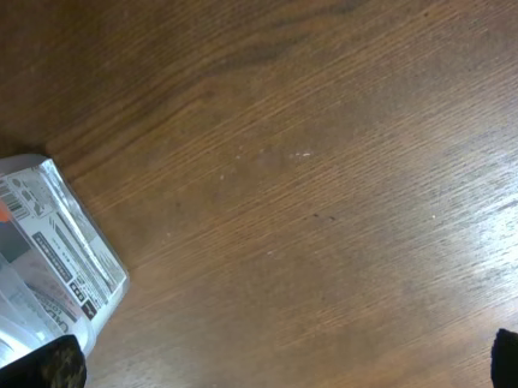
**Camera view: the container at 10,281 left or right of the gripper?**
left

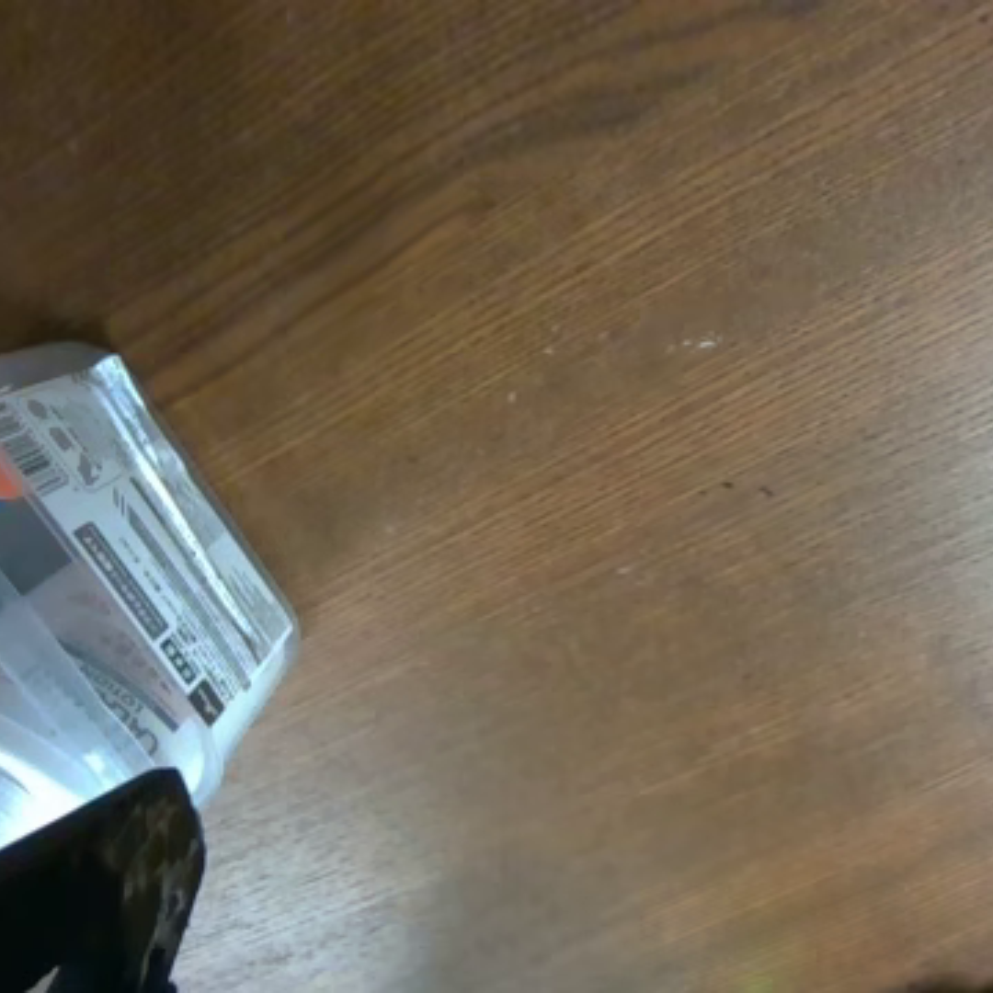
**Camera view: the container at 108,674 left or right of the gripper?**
left

